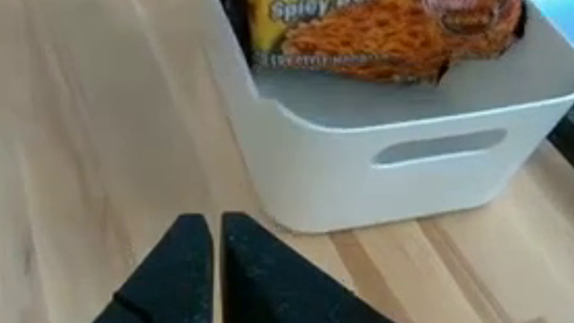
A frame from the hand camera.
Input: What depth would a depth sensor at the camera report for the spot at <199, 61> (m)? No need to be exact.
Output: about 0.40 m
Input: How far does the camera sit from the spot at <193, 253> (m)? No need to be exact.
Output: about 0.09 m
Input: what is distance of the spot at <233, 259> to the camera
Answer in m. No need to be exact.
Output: about 0.09 m
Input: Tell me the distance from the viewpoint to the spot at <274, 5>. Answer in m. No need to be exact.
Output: about 0.30 m
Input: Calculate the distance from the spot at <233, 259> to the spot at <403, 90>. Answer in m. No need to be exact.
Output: about 0.31 m
